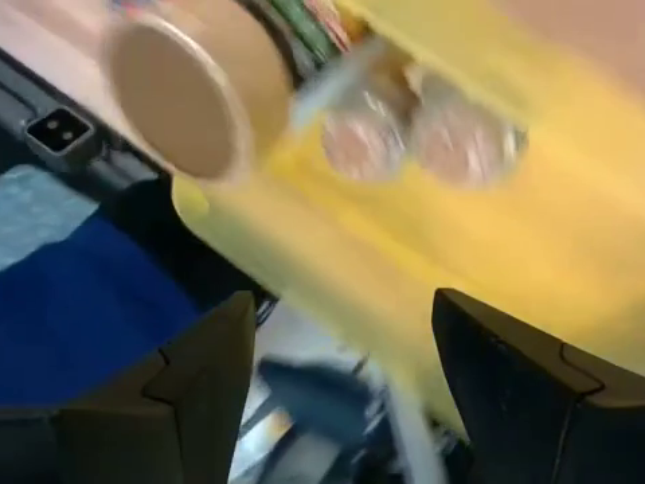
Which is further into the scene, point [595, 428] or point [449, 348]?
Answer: Point [449, 348]
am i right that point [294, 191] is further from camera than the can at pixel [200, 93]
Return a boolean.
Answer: True
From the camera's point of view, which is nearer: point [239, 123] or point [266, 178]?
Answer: Point [239, 123]
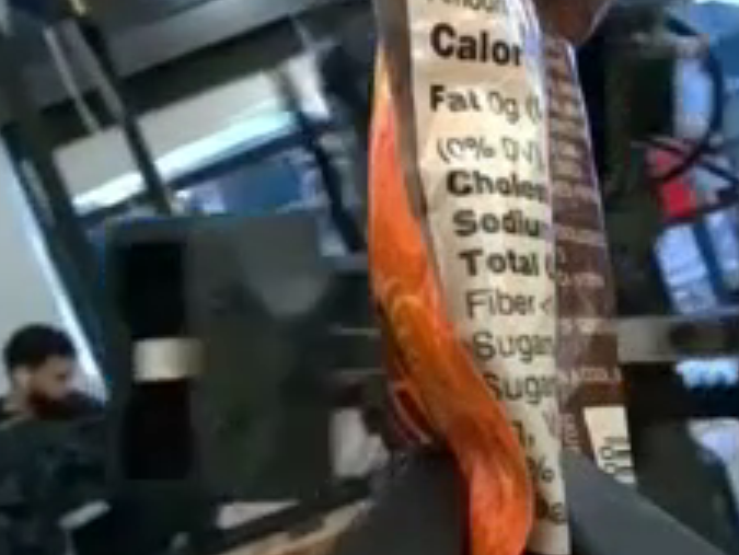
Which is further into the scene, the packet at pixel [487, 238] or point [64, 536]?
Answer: Point [64, 536]
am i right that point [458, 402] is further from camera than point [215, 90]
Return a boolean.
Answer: False
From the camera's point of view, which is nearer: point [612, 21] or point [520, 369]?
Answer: Point [520, 369]
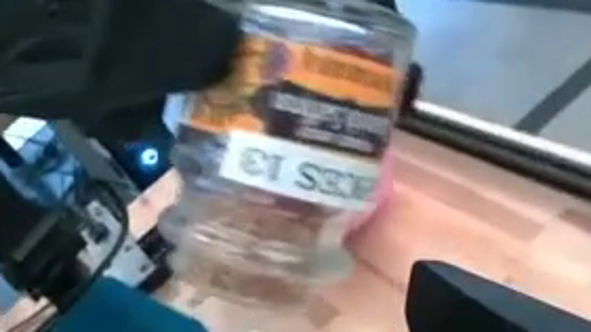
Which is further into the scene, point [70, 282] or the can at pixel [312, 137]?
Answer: Point [70, 282]
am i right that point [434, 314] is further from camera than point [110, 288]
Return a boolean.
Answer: False
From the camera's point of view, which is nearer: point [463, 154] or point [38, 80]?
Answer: Point [38, 80]
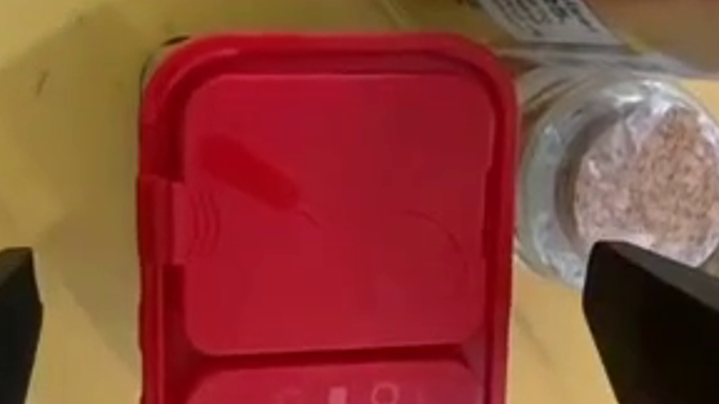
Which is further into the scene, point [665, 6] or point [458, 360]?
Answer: Point [458, 360]
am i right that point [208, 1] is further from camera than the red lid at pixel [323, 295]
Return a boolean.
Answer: True
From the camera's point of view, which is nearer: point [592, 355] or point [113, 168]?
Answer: Point [113, 168]
